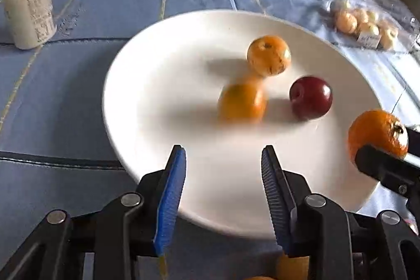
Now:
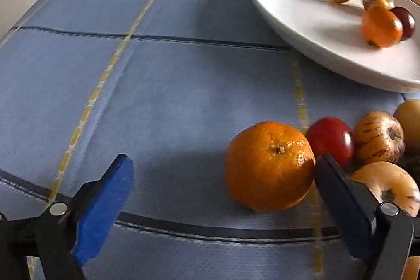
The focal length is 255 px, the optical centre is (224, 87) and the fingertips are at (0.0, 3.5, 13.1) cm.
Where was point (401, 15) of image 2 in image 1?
[311, 88]
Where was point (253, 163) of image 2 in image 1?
out of view
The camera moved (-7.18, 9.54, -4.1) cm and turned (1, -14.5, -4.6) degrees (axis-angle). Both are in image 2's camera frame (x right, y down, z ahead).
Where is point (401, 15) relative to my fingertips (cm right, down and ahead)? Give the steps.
Match in image 1: (311, 88)
Lens distortion: too large to triangulate
Depth by eye ≈ 22.8 cm
Right of the camera ≈ 20.0 cm
Down from the camera ≈ -8.2 cm
Offset = (right, down, depth) - fingertips = (20.0, -8.2, 22.8) - (0.0, 3.5, 13.1) = (20.0, -11.7, 9.7) cm
If I closed now, would that point be between the fingertips? no
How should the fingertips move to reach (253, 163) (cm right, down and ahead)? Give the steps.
Match in image 1: out of view, so can't triangulate
Depth by eye ≈ 10.7 cm
Right of the camera = (x - centre x) * depth / focal length = (253 - 224) * 10.7 / 255 = 1.2 cm
Down from the camera = (y - centre y) * depth / focal length = (163 - 87) * 10.7 / 255 = 3.2 cm
Offset = (right, down, depth) - fingertips = (1.2, 3.2, 10.7) - (0.0, 3.5, 13.1) = (1.2, -0.3, -2.4) cm
If I closed now, would that point be between the fingertips? yes
